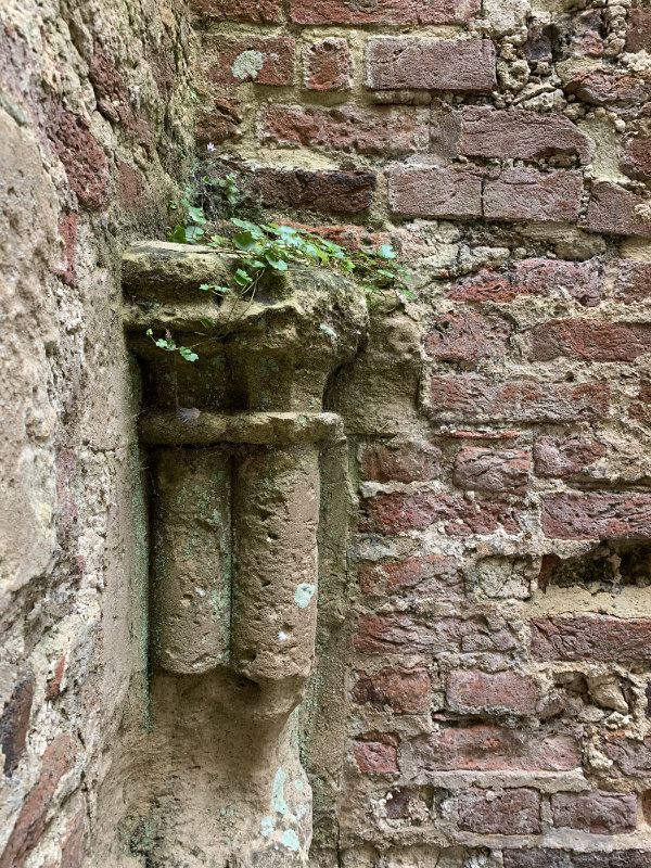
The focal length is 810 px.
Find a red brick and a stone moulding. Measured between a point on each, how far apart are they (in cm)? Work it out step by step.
Red brick: at (514, 400), depth ≈ 105.4 cm
Stone moulding: at (240, 472), depth ≈ 91.8 cm
Offset across the image ≈ 35.2 cm
Depth offset = 105.4 - 91.8 = 13.6 cm
Distance = √(offset across the image² + depth offset²) = √(35.2² + 13.6²) = 37.7 cm
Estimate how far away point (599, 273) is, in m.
1.066
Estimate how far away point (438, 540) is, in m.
1.062
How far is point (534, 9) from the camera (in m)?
1.061
